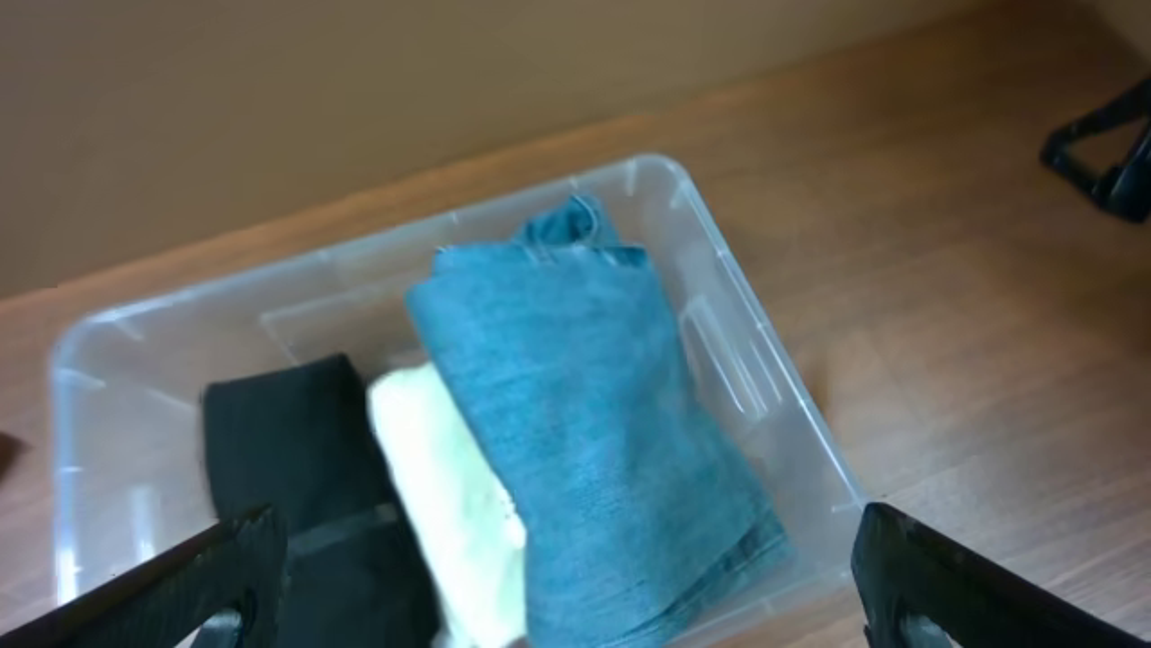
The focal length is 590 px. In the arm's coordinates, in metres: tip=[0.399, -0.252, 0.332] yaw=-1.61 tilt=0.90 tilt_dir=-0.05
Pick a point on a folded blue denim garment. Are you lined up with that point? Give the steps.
Folded blue denim garment: pixel (576, 432)
Spot straight below the gripper: (562, 576)
Gap right in the picture ≈ 0.004 m
Gap up in the picture ≈ 0.064 m
Picture right, in the arm's axes = (cos(yaw), sin(yaw)) = (cos(-1.61), sin(-1.61)) = (-0.039, -0.999)
Picture up, in the arm's axes = (-sin(yaw), cos(yaw)) = (0.999, -0.039)
Move = gap right × picture right + gap up × picture up = 0.004 × (-0.039, -0.999) + 0.064 × (0.999, -0.039) = (0.064, -0.006) m
Target = tip + move = (0.399, -0.252) + (0.064, -0.006) = (0.463, -0.258) m
Length of the move = √(0.064² + (-0.006)²) = 0.064 m
Lined up (within 0.02 m)? 0.064 ≥ 0.02, so no
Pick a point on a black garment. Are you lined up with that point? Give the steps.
Black garment: pixel (297, 486)
Spot straight below the gripper: (562, 576)
Gap right in the picture ≈ -0.164 m
Gap up in the picture ≈ 0.052 m
Picture right, in the arm's axes = (cos(yaw), sin(yaw)) = (cos(-1.61), sin(-1.61)) = (-0.039, -0.999)
Picture up, in the arm's axes = (-sin(yaw), cos(yaw)) = (0.999, -0.039)
Move = gap right × picture right + gap up × picture up = -0.164 × (-0.039, -0.999) + 0.052 × (0.999, -0.039) = (0.058, 0.162) m
Target = tip + move = (0.399, -0.252) + (0.058, 0.162) = (0.457, -0.090) m
Length of the move = √(0.058² + 0.162²) = 0.172 m
Lined up (within 0.02 m)? 0.172 ≥ 0.02, so no
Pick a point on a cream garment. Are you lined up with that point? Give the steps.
Cream garment: pixel (452, 504)
Spot straight below the gripper: (562, 576)
Gap right in the picture ≈ -0.068 m
Gap up in the picture ≈ 0.042 m
Picture right, in the arm's axes = (cos(yaw), sin(yaw)) = (cos(-1.61), sin(-1.61)) = (-0.039, -0.999)
Picture up, in the arm's axes = (-sin(yaw), cos(yaw)) = (0.999, -0.039)
Move = gap right × picture right + gap up × picture up = -0.068 × (-0.039, -0.999) + 0.042 × (0.999, -0.039) = (0.045, 0.066) m
Target = tip + move = (0.399, -0.252) + (0.045, 0.066) = (0.444, -0.186) m
Length of the move = √(0.045² + 0.066²) = 0.080 m
Lined up (within 0.02 m)? 0.080 ≥ 0.02, so no
